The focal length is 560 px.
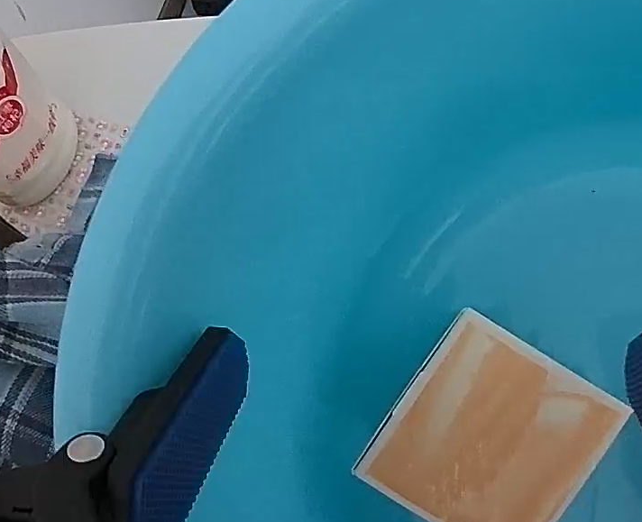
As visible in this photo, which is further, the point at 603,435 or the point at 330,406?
the point at 330,406

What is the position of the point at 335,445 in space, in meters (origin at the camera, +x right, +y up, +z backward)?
(0.003, -0.060, -0.174)

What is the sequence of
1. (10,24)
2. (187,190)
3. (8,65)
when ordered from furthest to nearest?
1. (10,24)
2. (8,65)
3. (187,190)

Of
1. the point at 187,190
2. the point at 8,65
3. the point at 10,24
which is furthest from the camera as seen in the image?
the point at 10,24

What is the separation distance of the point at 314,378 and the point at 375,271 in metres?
0.04

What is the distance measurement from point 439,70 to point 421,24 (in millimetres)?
17

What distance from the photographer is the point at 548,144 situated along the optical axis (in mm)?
179

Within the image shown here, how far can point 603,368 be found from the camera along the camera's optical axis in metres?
0.19

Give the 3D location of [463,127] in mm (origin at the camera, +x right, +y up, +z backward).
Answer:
(42, 40, -157)

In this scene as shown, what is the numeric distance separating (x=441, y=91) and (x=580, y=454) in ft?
0.36

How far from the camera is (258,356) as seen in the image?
14.5 cm

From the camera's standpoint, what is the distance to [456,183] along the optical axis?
17.8 cm

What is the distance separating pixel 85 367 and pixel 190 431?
0.099 ft

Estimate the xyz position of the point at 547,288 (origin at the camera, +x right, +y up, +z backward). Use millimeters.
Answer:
(82, -11, -191)

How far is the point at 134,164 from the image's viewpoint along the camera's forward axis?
0.11 metres

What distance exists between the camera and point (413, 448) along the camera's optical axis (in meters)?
0.15

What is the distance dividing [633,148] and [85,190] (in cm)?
25.8

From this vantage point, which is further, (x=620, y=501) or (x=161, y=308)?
(x=620, y=501)

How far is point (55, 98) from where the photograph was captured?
267 mm

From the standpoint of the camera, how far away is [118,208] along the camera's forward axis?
0.11 metres

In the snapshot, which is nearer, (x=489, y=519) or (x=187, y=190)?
(x=187, y=190)

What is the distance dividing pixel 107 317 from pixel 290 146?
56 mm

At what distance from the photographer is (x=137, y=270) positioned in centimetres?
10.9
